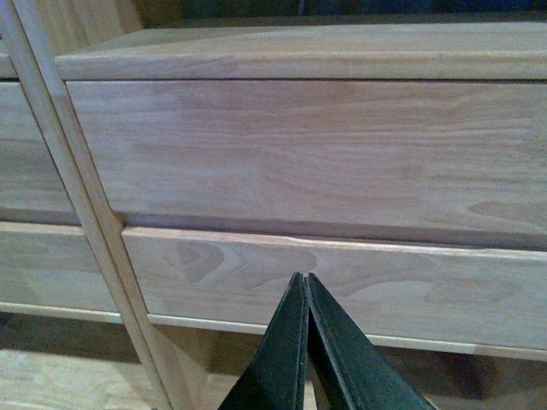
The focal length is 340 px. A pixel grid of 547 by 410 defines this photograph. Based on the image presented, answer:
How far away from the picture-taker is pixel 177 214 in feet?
1.116

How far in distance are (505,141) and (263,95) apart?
185 millimetres

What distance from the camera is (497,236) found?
313mm

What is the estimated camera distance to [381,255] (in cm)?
33.7

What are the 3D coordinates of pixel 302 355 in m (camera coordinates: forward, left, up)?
(0.068, -0.006, -0.029)

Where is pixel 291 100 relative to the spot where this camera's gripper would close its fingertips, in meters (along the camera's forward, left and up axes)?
(0.156, -0.005, 0.104)

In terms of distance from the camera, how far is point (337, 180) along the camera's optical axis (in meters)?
0.292

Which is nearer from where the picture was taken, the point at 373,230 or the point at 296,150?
the point at 296,150

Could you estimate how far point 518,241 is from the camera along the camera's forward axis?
31.4 cm

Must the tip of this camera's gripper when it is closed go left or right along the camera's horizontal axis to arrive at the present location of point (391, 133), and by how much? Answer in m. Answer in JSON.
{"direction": "right", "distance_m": 0.083}

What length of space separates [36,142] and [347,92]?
0.930ft

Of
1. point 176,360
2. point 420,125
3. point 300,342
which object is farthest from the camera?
point 176,360

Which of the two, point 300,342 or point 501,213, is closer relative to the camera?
point 300,342

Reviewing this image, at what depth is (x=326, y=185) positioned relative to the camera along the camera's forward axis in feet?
0.972

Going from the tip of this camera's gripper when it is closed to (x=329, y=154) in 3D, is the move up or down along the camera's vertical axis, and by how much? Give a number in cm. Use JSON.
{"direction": "up", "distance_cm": 6.7}

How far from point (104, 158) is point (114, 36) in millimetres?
145

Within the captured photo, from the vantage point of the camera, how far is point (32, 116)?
0.979 ft

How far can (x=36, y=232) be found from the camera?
15.11 inches

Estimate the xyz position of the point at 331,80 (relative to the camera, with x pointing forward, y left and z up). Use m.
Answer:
(0.246, -0.042, 0.093)

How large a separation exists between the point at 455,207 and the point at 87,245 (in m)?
0.384

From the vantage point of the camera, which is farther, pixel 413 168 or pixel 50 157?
pixel 50 157

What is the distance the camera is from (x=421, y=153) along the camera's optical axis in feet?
0.875

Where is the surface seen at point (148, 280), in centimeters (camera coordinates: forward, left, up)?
(40.9, 15.1, -8.7)

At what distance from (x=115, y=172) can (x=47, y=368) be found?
73.7 cm

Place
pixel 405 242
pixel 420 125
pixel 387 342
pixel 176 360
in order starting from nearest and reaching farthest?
pixel 420 125
pixel 405 242
pixel 387 342
pixel 176 360

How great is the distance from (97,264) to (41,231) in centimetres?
7.1

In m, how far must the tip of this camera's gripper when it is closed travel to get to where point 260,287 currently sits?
0.295
